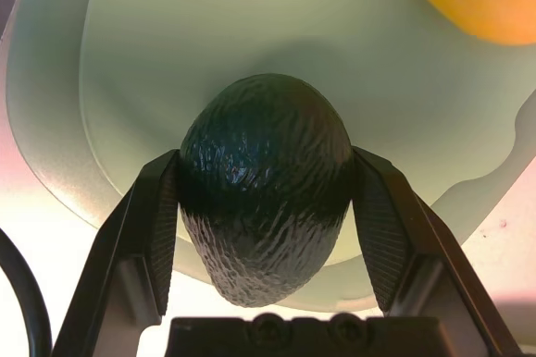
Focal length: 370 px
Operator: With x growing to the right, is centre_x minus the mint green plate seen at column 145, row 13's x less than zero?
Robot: No.
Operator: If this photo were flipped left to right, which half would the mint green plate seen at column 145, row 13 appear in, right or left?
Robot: Right.
